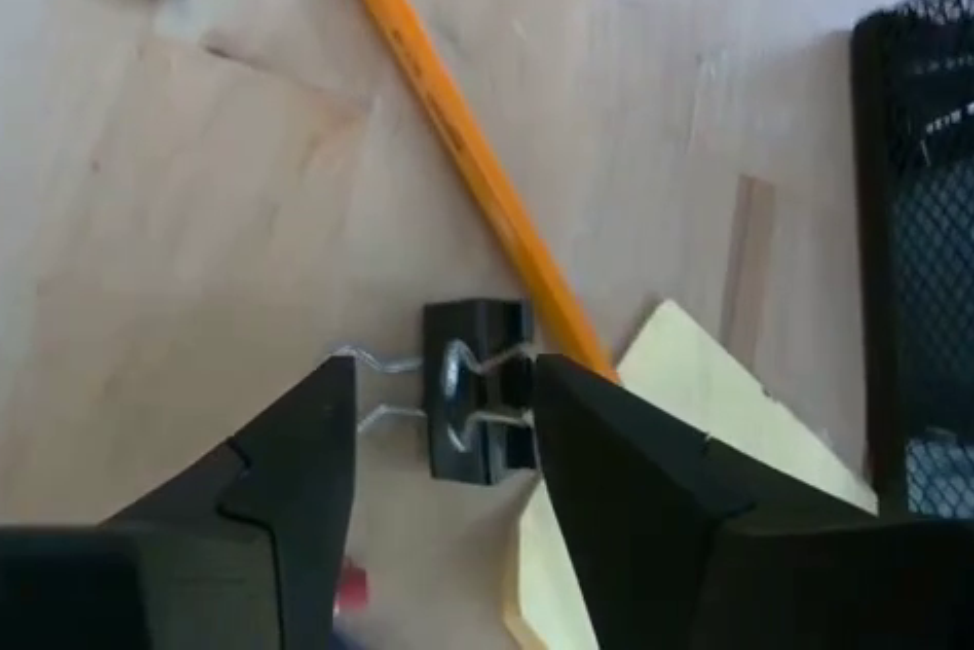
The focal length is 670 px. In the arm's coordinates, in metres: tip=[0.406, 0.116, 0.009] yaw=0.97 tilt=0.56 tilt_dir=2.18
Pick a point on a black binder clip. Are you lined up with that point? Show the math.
Black binder clip: at (475, 414)
Spot straight below the gripper: (441, 389)
Error right in the image ≈ 0.006 m
Error up in the image ≈ -0.005 m
Image right, in the arm's axes = (cos(yaw), sin(yaw)) = (cos(0.97), sin(0.97)) = (0.565, 0.825)
Image up, in the arm's axes = (-sin(yaw), cos(yaw)) = (-0.825, 0.565)
Move = error right · image right + error up · image up = 0.006 · (0.565, 0.825) + (-0.005) · (-0.825, 0.565) = (0.008, 0.002) m
Target = tip + move = (0.406, 0.116) + (0.008, 0.002) = (0.414, 0.118) m
Length of the move = √(0.008² + 0.002²) = 0.008 m
Lined up (within 0.02 m)? 0.008 < 0.02, so yes
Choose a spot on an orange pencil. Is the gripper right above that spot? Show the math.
Orange pencil: at (448, 136)
Spot straight below the gripper: (441, 389)
Error right in the image ≈ 0.003 m
Error up in the image ≈ 0.051 m
Image right, in the arm's axes = (cos(yaw), sin(yaw)) = (cos(0.97), sin(0.97)) = (0.565, 0.825)
Image up, in the arm's axes = (-sin(yaw), cos(yaw)) = (-0.825, 0.565)
Move = error right · image right + error up · image up = 0.003 · (0.565, 0.825) + 0.051 · (-0.825, 0.565) = (-0.040, 0.031) m
Target = tip + move = (0.406, 0.116) + (-0.040, 0.031) = (0.366, 0.147) m
Length of the move = √((-0.040)² + 0.031²) = 0.051 m
Lined up (within 0.02 m)? 0.051 ≥ 0.02, so no
